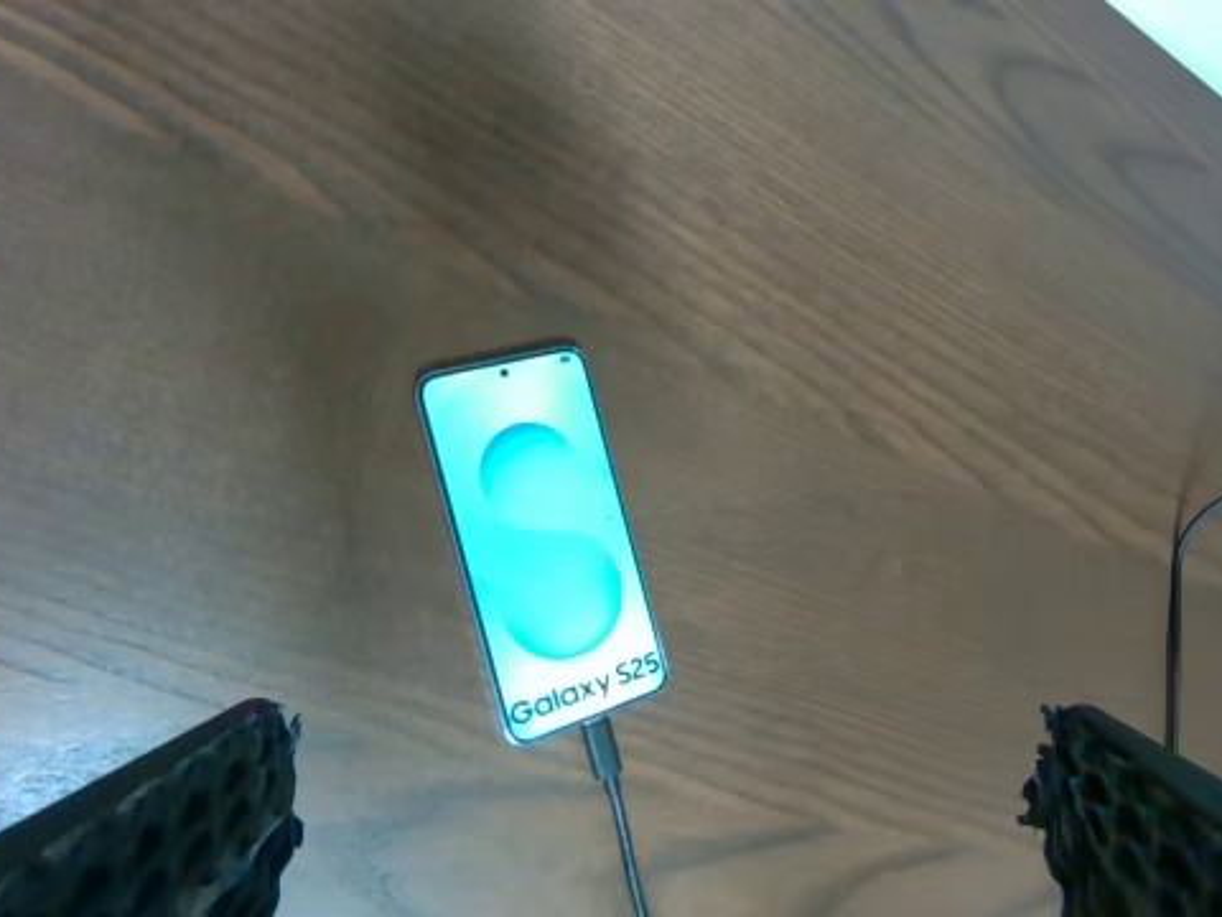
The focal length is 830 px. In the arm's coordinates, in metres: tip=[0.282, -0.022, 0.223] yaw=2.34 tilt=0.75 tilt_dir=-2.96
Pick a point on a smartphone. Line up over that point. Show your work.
Smartphone: pixel (507, 403)
Going straight down, the gripper lands at: (366, 631)
Offset right in the picture ≈ 0.045 m
Offset up in the picture ≈ 0.087 m
Picture right, in the arm's axes = (cos(yaw), sin(yaw)) = (cos(2.34), sin(2.34)) = (-0.696, 0.718)
Picture up, in the arm's axes = (-sin(yaw), cos(yaw)) = (-0.718, -0.696)
Move = offset right × picture right + offset up × picture up = 0.045 × (-0.696, 0.718) + 0.087 × (-0.718, -0.696) = (-0.094, -0.028) m
New position = tip + move = (0.282, -0.022) + (-0.094, -0.028) = (0.188, -0.050) m
Distance to move = √((-0.094)² + (-0.028)²) = 0.098 m
Already lined up (within 0.02 m)? 0.098 ≥ 0.02, so no
